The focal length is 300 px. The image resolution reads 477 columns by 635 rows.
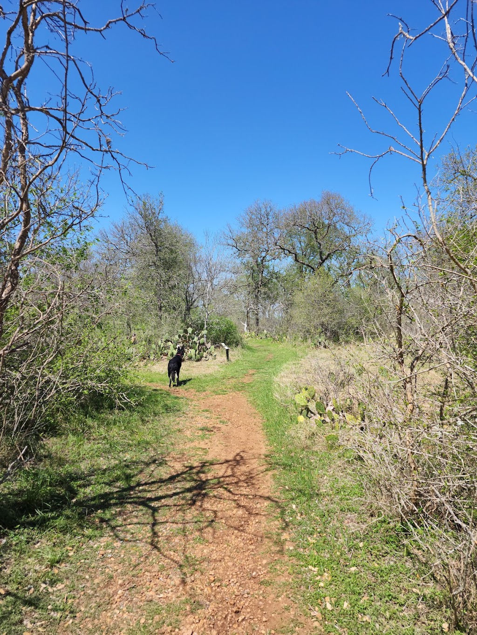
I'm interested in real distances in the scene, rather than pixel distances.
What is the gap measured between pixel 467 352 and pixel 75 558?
15.0 feet

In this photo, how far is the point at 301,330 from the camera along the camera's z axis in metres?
20.3

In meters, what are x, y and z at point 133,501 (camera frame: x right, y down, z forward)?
(-1.46, 2.57, 4.20)

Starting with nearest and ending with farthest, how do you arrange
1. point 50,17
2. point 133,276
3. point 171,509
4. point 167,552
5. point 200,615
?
point 50,17, point 200,615, point 167,552, point 171,509, point 133,276

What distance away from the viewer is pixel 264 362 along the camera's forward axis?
15.7 m

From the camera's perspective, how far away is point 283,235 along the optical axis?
28000 millimetres

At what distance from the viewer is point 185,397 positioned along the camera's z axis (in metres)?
9.19

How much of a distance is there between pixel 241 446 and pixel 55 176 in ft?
17.8

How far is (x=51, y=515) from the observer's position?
3600 mm

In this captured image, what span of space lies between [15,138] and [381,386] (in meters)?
4.07

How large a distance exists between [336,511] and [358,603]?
4.07 feet

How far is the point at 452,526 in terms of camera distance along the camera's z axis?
301 cm

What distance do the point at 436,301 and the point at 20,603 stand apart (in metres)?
4.60

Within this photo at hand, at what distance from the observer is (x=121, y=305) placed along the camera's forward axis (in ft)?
24.0

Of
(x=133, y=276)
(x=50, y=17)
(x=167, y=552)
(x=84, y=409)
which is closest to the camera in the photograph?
(x=50, y=17)

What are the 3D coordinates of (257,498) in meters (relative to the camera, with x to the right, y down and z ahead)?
(0.28, 2.68, 4.43)

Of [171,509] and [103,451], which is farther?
[103,451]

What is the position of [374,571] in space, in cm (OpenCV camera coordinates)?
(132, 248, 293)

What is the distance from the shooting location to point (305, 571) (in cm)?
310

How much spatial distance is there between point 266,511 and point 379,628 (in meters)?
1.91

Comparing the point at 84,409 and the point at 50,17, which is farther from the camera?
the point at 84,409

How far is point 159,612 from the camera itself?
269 cm

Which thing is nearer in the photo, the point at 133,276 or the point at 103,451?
the point at 103,451
